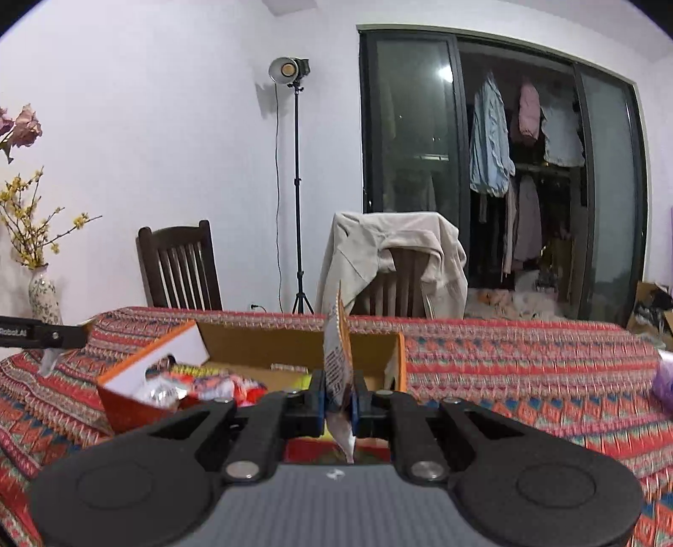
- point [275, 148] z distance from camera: 176 cm.
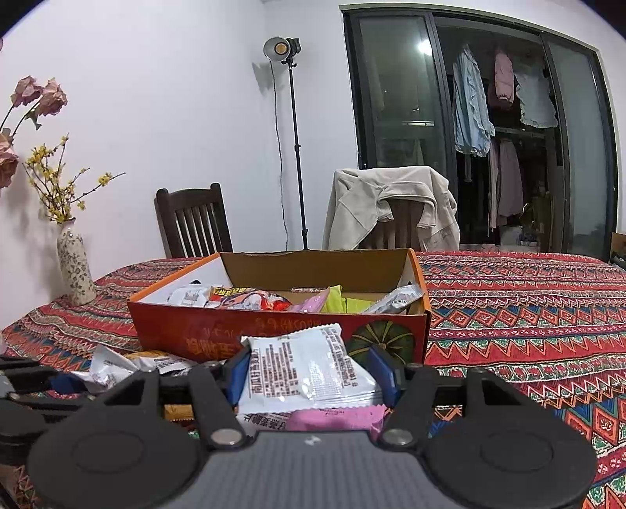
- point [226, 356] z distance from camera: 28 cm.
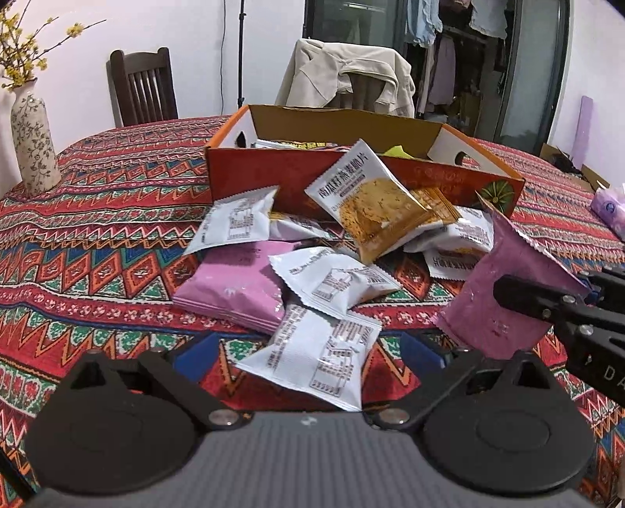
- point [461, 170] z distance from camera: 24 cm.
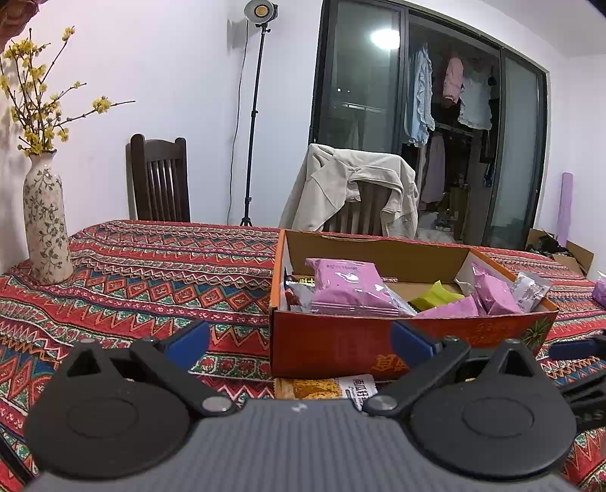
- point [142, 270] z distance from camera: 39 cm.
